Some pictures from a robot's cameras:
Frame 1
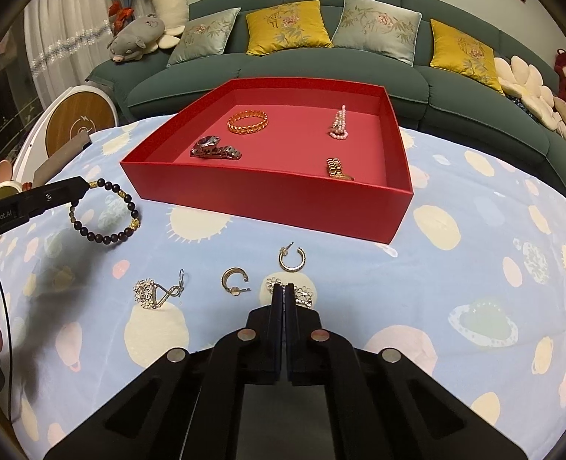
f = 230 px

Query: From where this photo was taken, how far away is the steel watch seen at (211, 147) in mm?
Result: 224 millimetres.
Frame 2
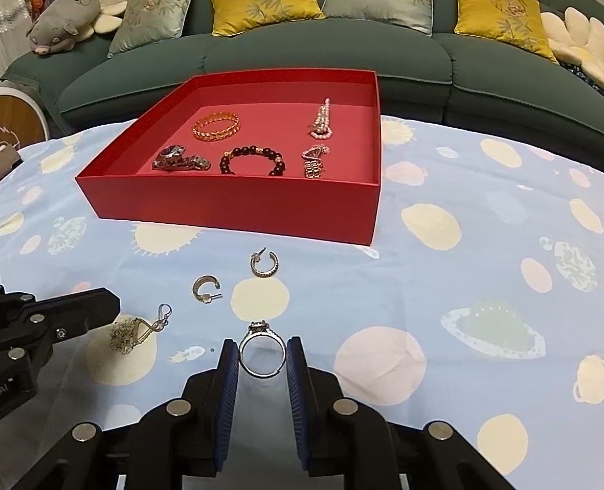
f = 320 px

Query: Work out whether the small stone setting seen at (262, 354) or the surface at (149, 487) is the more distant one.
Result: The small stone setting seen at (262, 354).
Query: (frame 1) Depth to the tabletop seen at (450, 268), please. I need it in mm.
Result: 132 millimetres.
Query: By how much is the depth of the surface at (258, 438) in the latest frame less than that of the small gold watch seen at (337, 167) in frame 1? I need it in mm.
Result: 67 millimetres.
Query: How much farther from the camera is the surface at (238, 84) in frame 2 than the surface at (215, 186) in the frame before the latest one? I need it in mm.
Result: 211 millimetres.
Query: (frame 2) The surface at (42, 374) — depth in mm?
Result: 143 millimetres.
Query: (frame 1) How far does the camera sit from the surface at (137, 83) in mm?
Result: 895 millimetres.
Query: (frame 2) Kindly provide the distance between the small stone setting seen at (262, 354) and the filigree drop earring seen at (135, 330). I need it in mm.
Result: 82 millimetres.
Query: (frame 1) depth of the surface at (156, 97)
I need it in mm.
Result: 826 millimetres.
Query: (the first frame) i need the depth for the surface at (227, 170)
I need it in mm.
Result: 141 millimetres.
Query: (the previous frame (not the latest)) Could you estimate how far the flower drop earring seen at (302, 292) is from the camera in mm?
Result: 136 millimetres.
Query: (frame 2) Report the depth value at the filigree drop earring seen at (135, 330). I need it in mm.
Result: 169 millimetres.
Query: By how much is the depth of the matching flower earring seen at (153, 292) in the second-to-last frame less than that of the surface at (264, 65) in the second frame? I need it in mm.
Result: 628 millimetres.
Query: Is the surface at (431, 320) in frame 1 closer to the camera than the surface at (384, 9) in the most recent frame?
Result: Yes.
